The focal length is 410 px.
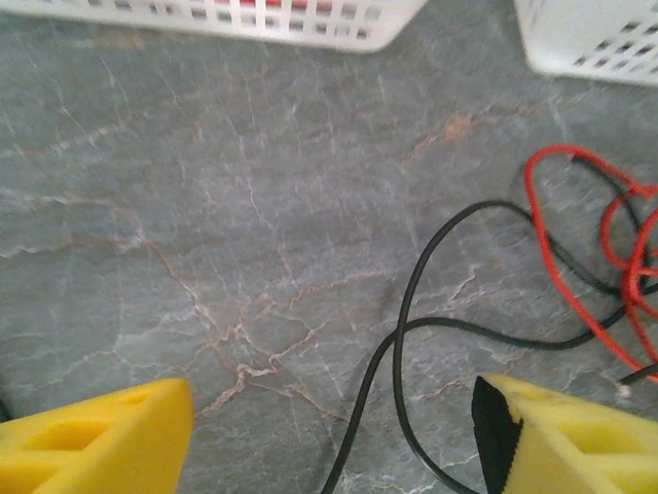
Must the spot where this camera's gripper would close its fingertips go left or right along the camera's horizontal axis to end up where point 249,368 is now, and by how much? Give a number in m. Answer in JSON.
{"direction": "left", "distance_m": 0.029}

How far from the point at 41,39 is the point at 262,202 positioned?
127 millimetres

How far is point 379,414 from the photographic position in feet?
0.497

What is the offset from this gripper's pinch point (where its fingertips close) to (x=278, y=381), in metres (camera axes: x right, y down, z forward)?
(-0.018, 0.015, 0.056)

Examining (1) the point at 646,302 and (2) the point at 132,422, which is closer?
(2) the point at 132,422

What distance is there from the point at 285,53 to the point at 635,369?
0.216 meters

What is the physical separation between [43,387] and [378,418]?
0.119 meters

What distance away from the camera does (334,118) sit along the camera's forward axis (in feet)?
0.630

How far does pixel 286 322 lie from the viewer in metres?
0.157

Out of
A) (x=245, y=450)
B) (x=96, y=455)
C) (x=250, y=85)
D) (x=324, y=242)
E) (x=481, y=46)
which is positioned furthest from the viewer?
(x=481, y=46)

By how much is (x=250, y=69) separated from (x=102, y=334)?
13.5 cm

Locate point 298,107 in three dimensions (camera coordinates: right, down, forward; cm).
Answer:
(-1.2, -6.6, 19.1)

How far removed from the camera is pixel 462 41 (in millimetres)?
222

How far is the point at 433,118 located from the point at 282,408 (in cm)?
15.1

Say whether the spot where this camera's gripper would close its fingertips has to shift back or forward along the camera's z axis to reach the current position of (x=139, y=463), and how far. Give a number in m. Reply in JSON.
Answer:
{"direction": "back", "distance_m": 0.022}

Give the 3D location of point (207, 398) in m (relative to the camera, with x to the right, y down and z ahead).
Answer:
(-0.042, 0.054, 0.144)

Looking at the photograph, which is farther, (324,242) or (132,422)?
(324,242)

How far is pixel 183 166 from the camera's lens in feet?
0.565

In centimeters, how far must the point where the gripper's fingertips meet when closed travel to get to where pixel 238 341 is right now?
6.8

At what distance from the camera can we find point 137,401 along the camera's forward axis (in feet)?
0.261

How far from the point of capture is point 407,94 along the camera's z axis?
0.669 feet

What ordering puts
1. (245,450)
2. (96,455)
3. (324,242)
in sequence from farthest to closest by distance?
(324,242)
(245,450)
(96,455)

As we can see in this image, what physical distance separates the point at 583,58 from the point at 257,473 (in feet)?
0.779

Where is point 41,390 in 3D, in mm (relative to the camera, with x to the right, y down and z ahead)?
(-97, 49, 137)

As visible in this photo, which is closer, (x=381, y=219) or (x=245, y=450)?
(x=245, y=450)

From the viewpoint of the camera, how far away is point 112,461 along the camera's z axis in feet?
0.210

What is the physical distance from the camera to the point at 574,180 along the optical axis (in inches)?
7.97
